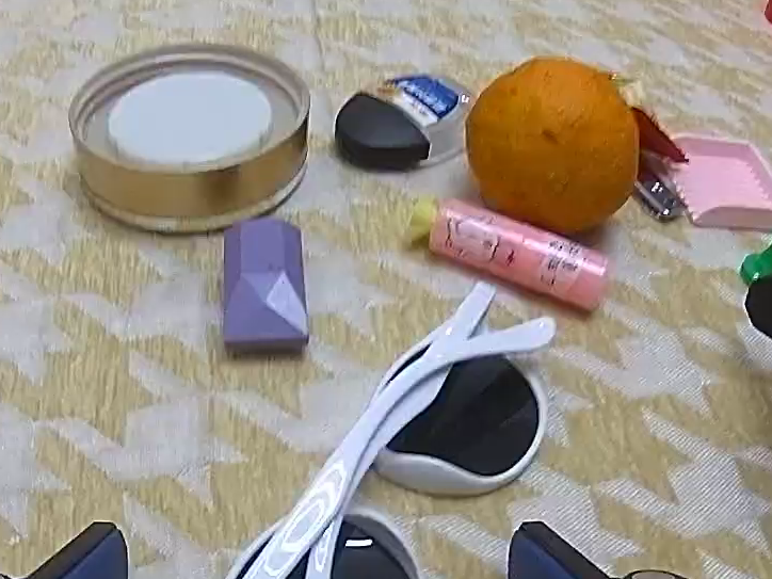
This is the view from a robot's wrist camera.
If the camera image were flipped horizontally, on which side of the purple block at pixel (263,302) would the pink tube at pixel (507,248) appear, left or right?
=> Left.
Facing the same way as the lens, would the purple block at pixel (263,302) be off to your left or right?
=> Left.
